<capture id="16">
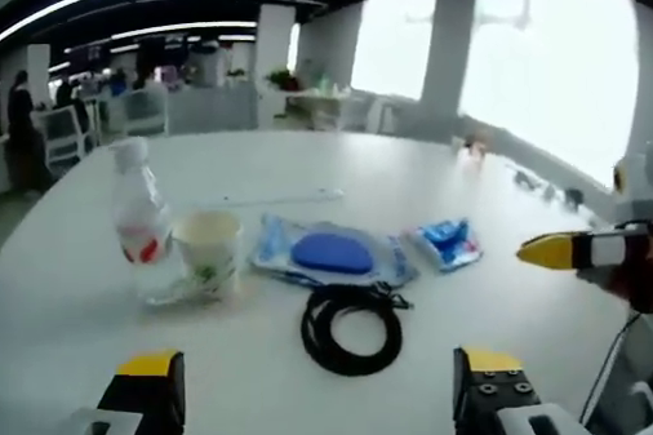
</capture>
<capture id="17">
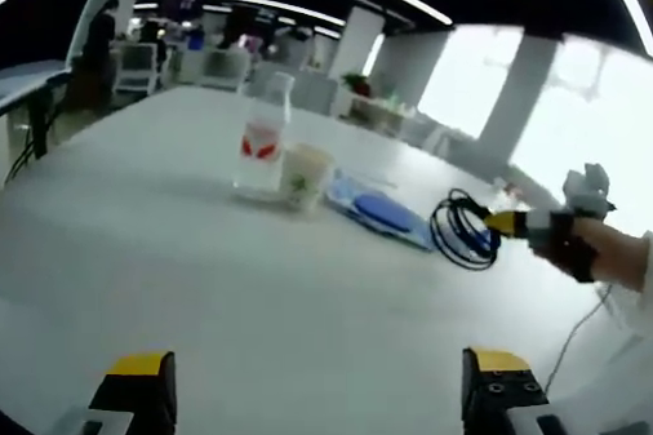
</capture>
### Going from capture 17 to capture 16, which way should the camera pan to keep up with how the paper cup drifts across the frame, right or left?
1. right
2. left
2

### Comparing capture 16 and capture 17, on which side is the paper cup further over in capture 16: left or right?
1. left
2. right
1

